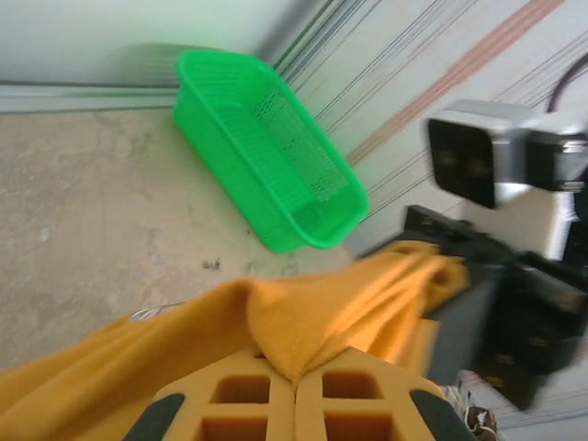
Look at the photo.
closer to camera: pixel (38,277) or pixel (255,97)?

I'd say pixel (38,277).

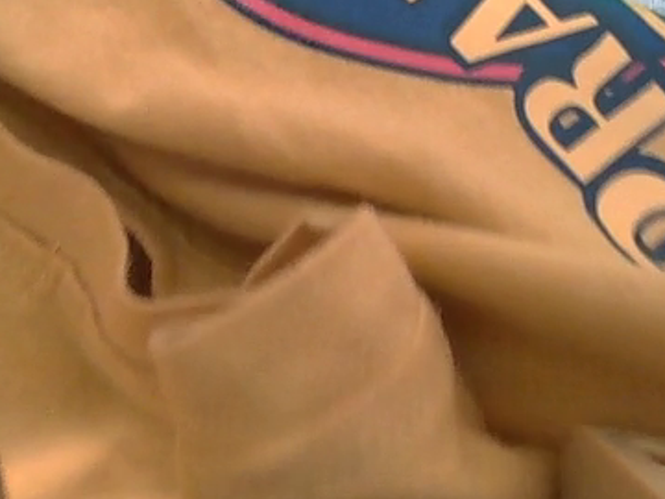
closer to camera: pixel (4,87) or pixel (625,450)?

I'd say pixel (625,450).

